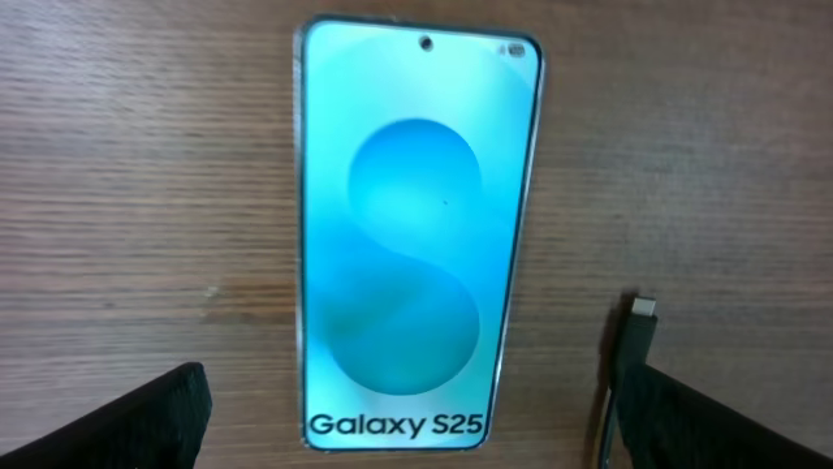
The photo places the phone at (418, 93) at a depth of 122 millimeters.
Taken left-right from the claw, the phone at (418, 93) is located 1 millimeter right.
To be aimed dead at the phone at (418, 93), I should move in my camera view up.
